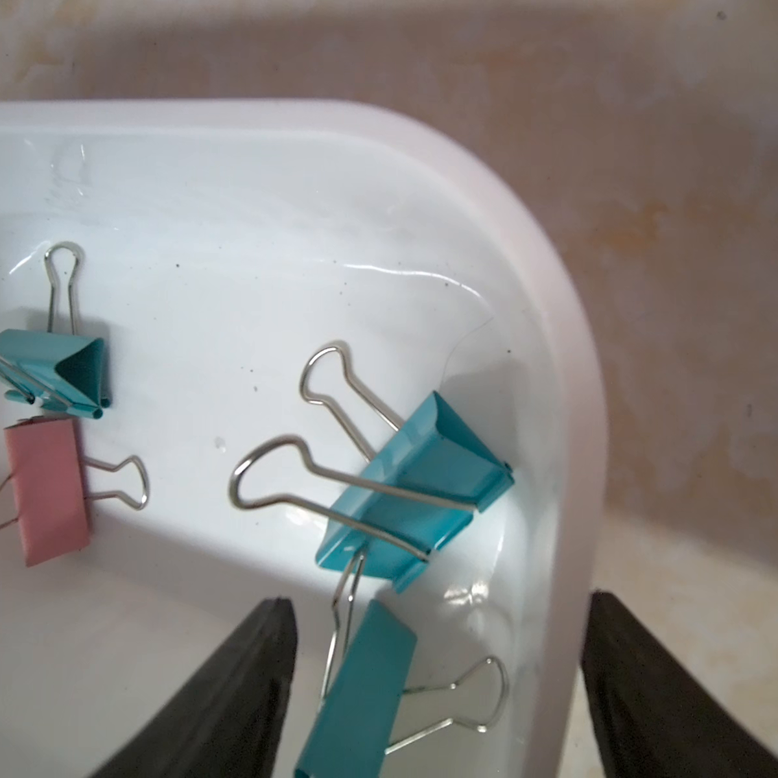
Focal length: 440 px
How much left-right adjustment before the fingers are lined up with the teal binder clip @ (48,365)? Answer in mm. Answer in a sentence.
Measured sideways from the fingers, the position of the teal binder clip @ (48,365) is 142 millimetres to the left.
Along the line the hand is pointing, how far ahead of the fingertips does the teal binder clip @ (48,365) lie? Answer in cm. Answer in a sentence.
Looking down the gripper's axis, the fingertips are behind the teal binder clip @ (48,365) by 8.5 centimetres.
